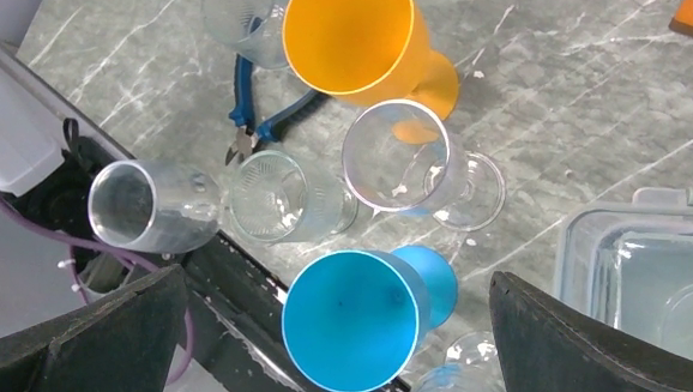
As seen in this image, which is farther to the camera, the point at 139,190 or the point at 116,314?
the point at 139,190

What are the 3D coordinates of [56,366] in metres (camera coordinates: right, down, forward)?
(-0.048, 0.028, 0.086)

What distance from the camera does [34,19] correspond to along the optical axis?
65.2 centimetres

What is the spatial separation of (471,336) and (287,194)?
0.195m

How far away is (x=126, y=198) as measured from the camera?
0.366m

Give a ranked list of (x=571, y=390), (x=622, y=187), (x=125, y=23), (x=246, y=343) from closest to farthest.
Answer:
1. (x=571, y=390)
2. (x=622, y=187)
3. (x=246, y=343)
4. (x=125, y=23)

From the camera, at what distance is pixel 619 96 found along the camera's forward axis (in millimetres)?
403

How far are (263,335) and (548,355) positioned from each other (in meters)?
0.430

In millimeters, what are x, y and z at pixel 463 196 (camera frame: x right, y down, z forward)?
(99, 0, 441)

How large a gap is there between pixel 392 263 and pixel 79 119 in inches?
18.82

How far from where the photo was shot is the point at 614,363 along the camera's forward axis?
0.079 m

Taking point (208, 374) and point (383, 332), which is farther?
point (208, 374)

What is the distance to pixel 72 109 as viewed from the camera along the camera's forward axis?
61.7 cm

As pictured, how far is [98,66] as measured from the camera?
60.5 cm

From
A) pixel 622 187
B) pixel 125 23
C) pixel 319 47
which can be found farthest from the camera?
pixel 125 23

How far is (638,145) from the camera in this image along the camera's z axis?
1.300 ft

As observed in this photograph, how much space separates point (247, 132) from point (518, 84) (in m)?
0.253

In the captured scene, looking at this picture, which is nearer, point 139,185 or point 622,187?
point 139,185

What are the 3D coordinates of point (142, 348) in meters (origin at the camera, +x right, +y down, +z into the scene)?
(-0.047, 0.035, 0.119)

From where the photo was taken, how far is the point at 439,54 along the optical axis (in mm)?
450

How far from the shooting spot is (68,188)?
0.450 metres

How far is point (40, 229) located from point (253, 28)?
0.265 m

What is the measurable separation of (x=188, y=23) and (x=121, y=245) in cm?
30.6
